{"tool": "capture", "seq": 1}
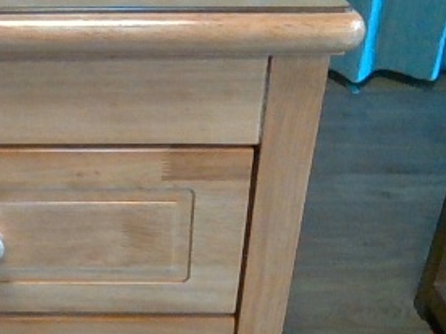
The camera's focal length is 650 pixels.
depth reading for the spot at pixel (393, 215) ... 45.8 in
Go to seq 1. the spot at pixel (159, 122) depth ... 16.5 in
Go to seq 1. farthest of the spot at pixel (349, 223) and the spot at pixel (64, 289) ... The spot at pixel (349, 223)
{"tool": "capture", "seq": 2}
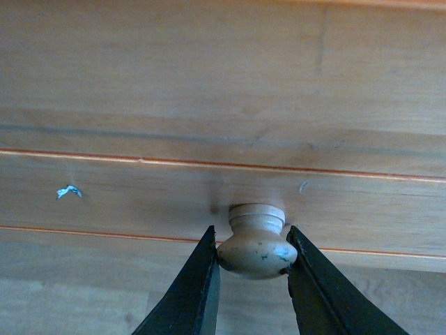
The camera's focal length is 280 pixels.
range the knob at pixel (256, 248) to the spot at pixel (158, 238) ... 2.4 in
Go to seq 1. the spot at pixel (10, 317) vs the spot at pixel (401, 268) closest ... The spot at pixel (10, 317)
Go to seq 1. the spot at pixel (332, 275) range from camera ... 39.1 in
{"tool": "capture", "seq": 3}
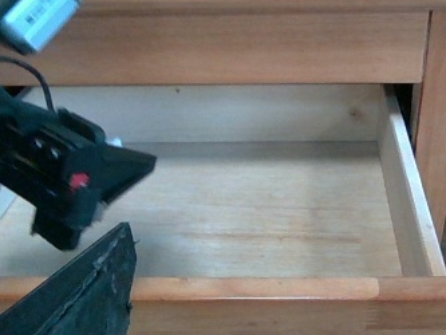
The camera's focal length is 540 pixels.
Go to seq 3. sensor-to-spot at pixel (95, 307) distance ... 3.5 in
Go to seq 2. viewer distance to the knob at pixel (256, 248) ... 3.1 in
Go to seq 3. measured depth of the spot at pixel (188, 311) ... 10.6 in
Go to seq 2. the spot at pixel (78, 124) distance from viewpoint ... 2.4 in
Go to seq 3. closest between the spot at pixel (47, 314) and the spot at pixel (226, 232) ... The spot at pixel (47, 314)
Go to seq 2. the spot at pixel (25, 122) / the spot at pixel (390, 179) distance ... 3.4 in
